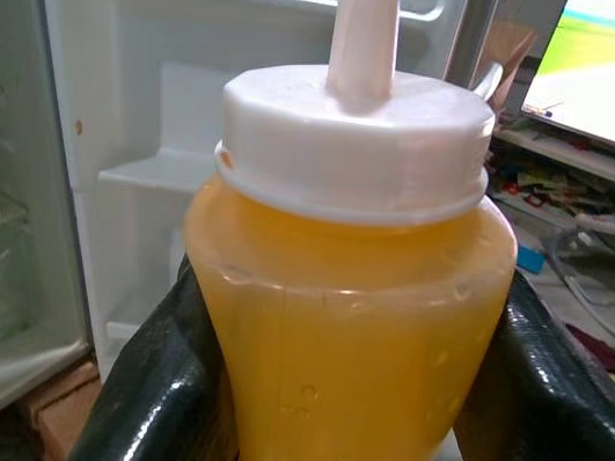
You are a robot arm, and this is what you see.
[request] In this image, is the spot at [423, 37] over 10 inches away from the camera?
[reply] Yes.
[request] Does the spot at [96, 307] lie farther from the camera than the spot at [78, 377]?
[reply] No.
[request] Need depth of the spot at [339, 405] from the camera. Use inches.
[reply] 2.4
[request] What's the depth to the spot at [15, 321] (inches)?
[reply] 29.8
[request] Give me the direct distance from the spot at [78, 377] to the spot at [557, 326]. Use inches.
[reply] 33.8
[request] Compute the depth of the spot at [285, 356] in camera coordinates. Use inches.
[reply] 2.3
